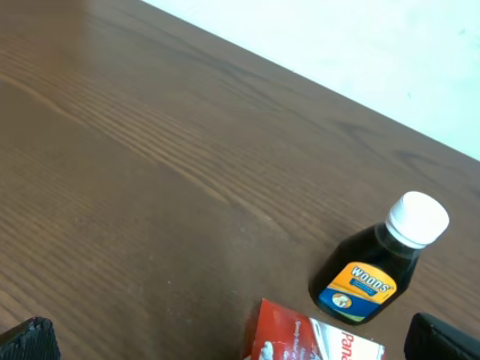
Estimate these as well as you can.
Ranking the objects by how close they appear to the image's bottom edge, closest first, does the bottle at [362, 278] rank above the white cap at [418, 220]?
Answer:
yes
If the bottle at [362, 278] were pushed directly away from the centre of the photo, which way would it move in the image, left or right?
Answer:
right
